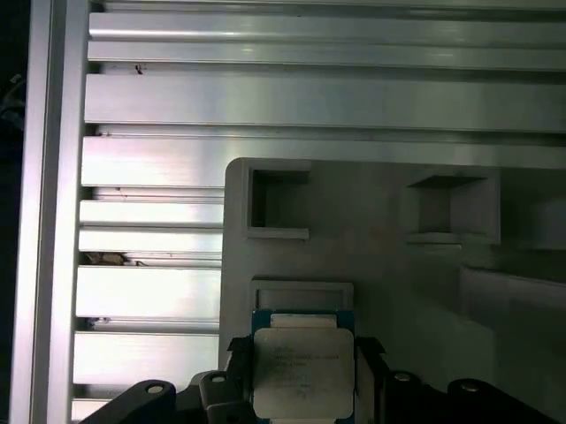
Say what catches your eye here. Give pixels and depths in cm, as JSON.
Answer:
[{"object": "cpu", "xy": [302, 374], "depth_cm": 14.4}]

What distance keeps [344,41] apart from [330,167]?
83mm

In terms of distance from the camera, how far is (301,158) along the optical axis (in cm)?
21.6

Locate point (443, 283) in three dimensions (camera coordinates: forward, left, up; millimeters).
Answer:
(206, -95, -40)

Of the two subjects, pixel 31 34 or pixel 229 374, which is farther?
pixel 31 34

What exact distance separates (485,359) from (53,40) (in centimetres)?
33.0

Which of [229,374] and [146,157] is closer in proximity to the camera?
[229,374]

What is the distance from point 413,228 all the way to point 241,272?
10.5 cm

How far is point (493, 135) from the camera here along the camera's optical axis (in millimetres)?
218

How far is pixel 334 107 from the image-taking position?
0.217m

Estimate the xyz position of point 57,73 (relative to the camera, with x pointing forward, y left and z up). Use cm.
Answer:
(21.9, 14.3, 9.0)

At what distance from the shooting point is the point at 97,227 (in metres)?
0.215

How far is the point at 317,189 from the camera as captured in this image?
209mm

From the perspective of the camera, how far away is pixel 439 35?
0.220 metres

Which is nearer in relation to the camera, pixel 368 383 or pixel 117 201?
pixel 368 383

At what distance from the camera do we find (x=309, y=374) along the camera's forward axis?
144 millimetres

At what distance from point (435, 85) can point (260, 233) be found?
0.148m

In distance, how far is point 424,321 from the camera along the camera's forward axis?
0.205m
